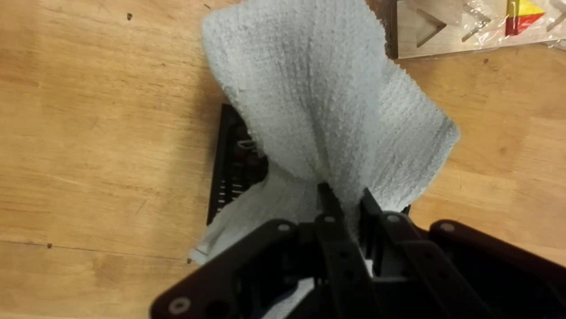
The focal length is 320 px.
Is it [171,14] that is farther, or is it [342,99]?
[171,14]

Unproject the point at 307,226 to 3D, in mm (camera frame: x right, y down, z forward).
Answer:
(9, 26, 130)

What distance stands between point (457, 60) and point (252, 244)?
1.088ft

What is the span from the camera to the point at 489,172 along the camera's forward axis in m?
0.382

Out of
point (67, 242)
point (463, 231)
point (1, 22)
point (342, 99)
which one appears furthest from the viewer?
point (67, 242)

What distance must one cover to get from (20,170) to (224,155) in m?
0.187

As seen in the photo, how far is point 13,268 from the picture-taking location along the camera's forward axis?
0.318 m

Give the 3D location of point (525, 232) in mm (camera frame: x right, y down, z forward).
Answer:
(306, 90, 412)

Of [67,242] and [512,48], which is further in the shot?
[512,48]

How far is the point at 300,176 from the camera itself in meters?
0.173

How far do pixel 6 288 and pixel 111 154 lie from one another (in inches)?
6.83

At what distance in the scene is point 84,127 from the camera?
0.982 feet

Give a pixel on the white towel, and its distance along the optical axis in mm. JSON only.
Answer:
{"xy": [305, 89], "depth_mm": 162}

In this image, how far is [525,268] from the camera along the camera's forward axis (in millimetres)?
98

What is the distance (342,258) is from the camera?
0.314 ft

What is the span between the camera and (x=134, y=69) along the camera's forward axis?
29.5 centimetres

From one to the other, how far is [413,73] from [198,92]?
22.1 cm

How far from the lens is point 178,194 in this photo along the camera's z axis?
0.328 meters
